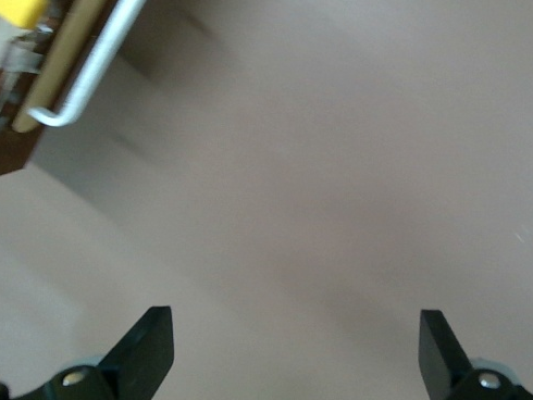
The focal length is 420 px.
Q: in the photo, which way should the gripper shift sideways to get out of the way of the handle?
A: right
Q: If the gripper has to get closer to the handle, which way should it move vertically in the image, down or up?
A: up
